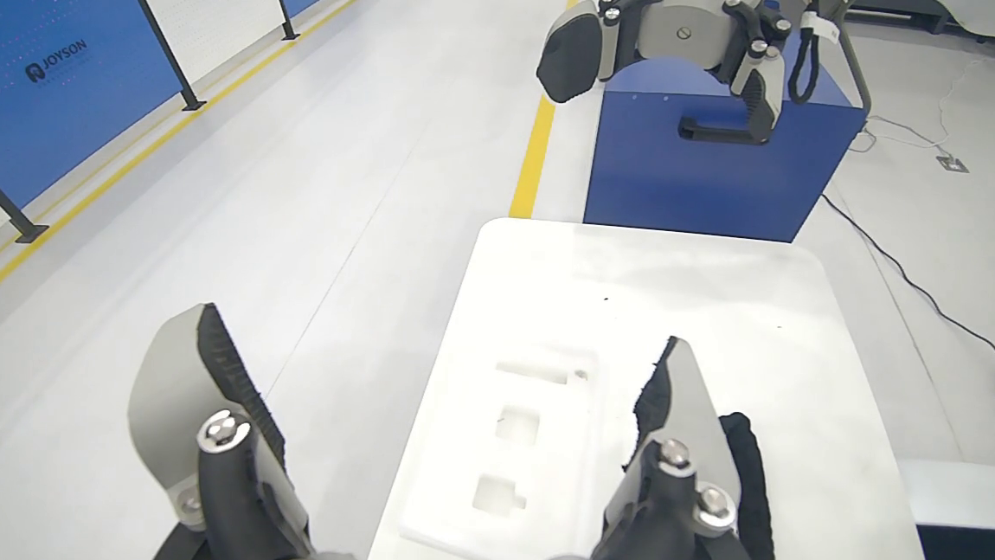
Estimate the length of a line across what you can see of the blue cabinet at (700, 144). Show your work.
Actual size ≈ 40.5 cm
Edges: (596, 135), (842, 158)
Apparent size = sqrt((842 - 596)^2 + (158 - 135)^2) = 247 px
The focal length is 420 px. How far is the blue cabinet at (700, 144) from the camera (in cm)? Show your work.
Distance = focal length * actual size / apparent size = 420 * 40.5 / 247 = 68.9 cm
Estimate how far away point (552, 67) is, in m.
0.283
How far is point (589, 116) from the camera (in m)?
2.237
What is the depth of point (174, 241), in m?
1.895
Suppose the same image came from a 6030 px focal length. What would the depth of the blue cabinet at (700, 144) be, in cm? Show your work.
Distance = focal length * actual size / apparent size = 6030 * 40.5 / 247 = 988.7 cm
